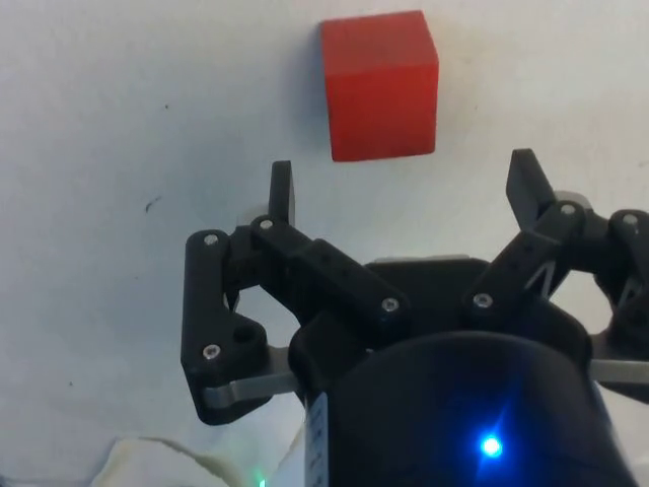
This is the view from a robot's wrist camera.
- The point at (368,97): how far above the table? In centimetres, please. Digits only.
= 5.0
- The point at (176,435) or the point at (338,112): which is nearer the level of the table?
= point at (176,435)
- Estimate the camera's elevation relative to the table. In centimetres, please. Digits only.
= 29.1
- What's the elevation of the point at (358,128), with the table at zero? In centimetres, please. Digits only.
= 5.0
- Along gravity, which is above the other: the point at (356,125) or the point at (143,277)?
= point at (356,125)
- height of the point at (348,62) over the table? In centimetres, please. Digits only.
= 4.1
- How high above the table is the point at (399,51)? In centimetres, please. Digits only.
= 3.9
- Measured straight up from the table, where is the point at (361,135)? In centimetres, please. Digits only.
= 5.0
